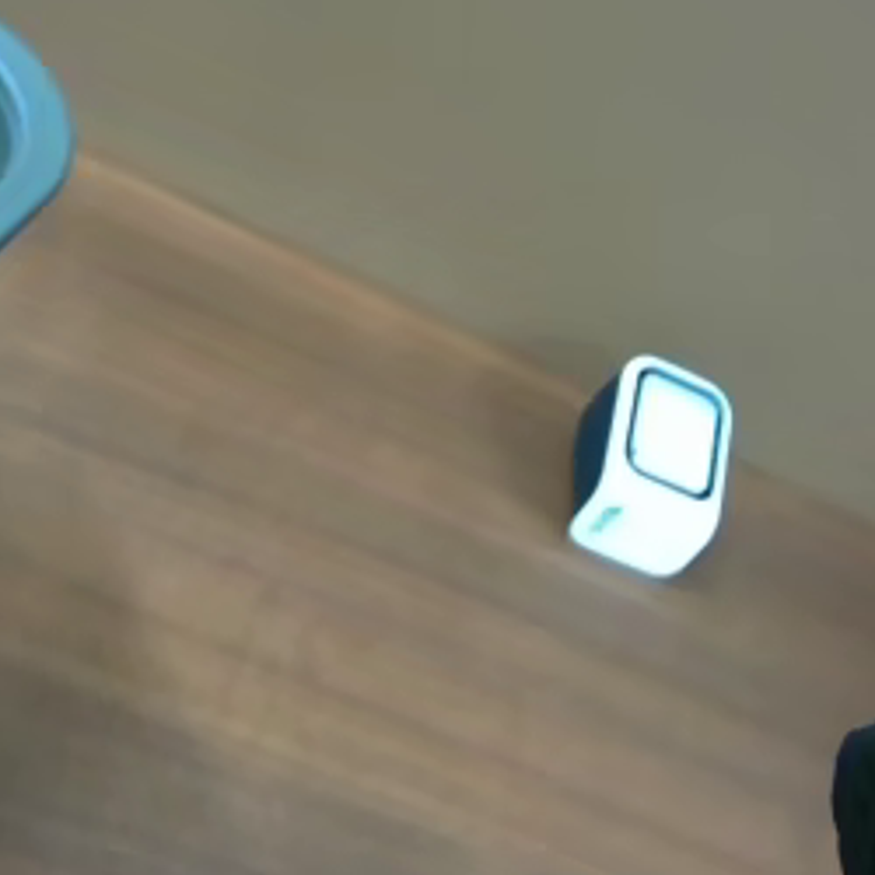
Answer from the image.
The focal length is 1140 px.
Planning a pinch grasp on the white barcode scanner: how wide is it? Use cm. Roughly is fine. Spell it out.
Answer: Ten centimetres
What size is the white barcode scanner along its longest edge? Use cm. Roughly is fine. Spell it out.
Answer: Fourteen centimetres
